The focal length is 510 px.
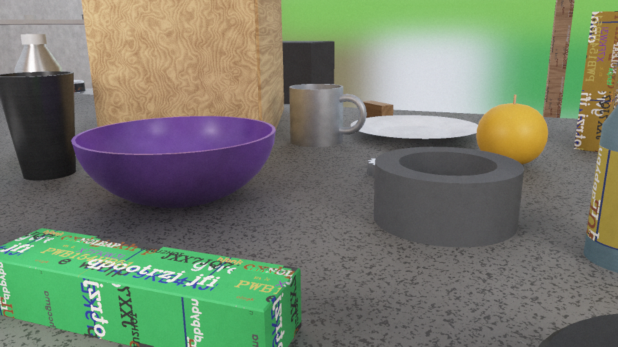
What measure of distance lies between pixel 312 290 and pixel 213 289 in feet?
0.277

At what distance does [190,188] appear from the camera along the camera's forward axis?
1.345 ft

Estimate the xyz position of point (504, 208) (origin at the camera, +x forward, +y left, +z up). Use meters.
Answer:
(0.364, -0.140, -0.025)

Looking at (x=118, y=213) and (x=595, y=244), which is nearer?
(x=595, y=244)

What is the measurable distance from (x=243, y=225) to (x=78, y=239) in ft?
0.456

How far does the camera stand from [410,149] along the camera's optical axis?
0.452 metres

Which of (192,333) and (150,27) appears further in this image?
(150,27)

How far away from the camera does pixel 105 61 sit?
565 mm

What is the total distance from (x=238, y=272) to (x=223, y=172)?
171mm

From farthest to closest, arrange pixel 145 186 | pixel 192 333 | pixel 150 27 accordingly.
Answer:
pixel 150 27, pixel 145 186, pixel 192 333

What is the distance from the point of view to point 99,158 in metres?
0.398

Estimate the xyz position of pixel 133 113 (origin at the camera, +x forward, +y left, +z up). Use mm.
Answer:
(580, 200, 68)

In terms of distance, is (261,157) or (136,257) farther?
(261,157)

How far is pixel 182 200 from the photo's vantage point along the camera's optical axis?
0.422 m

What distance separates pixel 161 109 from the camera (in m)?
0.579

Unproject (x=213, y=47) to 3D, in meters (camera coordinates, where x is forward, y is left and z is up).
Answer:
(0.559, 0.105, 0.139)

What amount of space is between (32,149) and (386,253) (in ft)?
1.282

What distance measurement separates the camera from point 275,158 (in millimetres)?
621

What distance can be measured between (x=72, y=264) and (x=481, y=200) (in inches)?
10.29

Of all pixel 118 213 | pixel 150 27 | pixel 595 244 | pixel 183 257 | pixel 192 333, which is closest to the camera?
pixel 192 333

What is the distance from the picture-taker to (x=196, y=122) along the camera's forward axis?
55.8cm

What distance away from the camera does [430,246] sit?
36.7 centimetres

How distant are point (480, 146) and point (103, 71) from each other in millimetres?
432
